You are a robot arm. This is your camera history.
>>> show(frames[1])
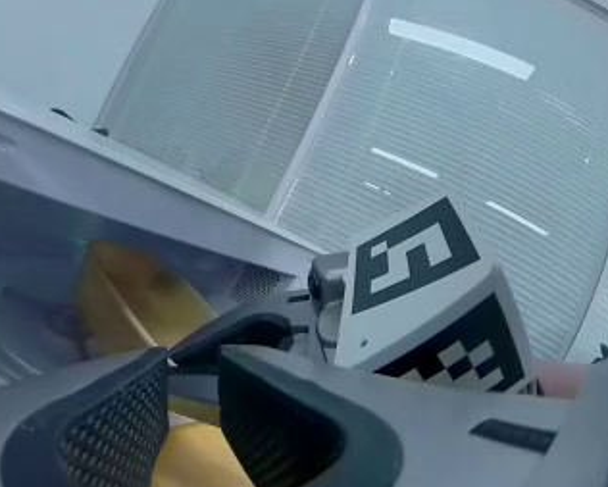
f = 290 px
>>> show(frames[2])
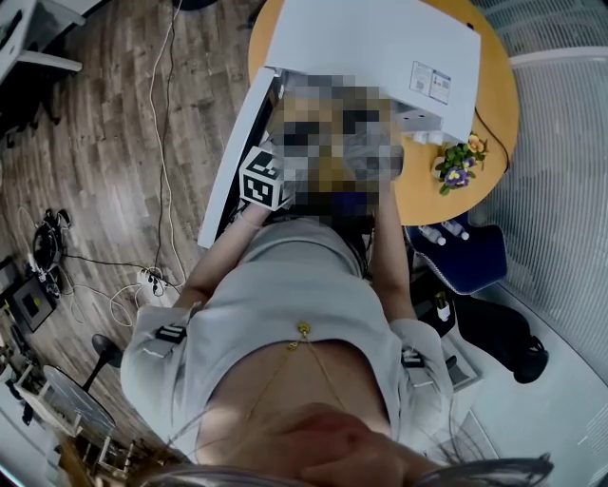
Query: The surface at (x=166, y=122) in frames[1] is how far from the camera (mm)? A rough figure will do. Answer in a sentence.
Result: The range from the camera to the surface at (x=166, y=122) in frames[1] is 1096 mm.
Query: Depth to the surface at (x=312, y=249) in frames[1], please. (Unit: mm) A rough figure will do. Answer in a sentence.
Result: From the lens, the surface at (x=312, y=249) in frames[1] is about 298 mm away.
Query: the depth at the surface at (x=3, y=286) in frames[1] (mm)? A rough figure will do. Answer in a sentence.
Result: Measured from the camera, the surface at (x=3, y=286) in frames[1] is 200 mm away.
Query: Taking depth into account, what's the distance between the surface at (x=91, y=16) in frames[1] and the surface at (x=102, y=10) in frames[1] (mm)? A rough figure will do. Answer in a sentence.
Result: The actual distance between the surface at (x=91, y=16) in frames[1] and the surface at (x=102, y=10) in frames[1] is close to 76 mm.
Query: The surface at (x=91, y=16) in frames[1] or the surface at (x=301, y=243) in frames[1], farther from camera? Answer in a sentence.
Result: Comparing the surface at (x=91, y=16) in frames[1] with the surface at (x=301, y=243) in frames[1], the object at greater depth is the surface at (x=91, y=16) in frames[1].
